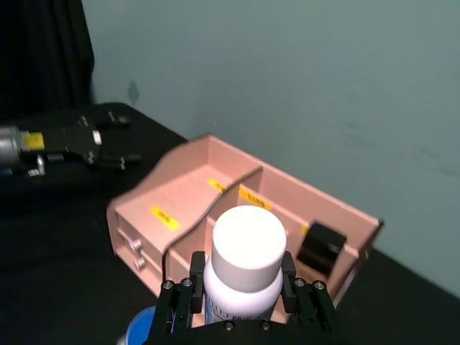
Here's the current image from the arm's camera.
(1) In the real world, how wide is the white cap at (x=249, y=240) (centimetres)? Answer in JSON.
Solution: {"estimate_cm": 3.1}
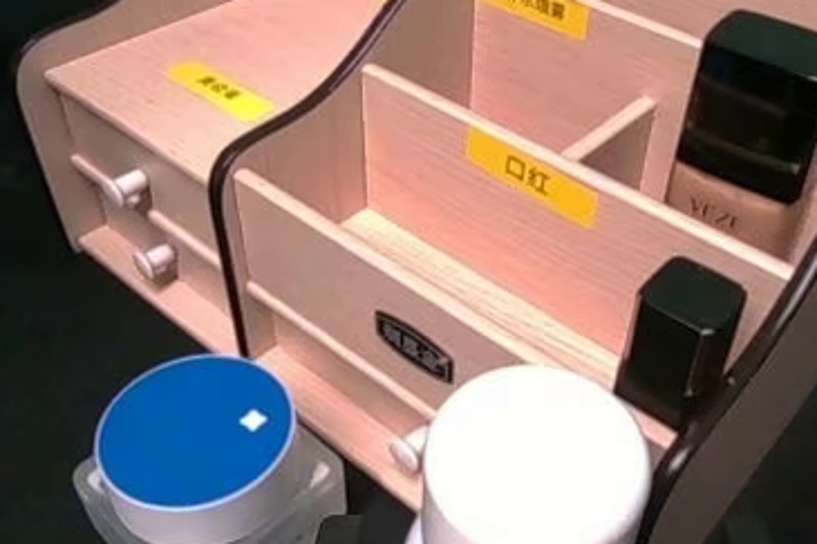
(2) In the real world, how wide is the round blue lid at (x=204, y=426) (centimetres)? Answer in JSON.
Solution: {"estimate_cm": 5.1}
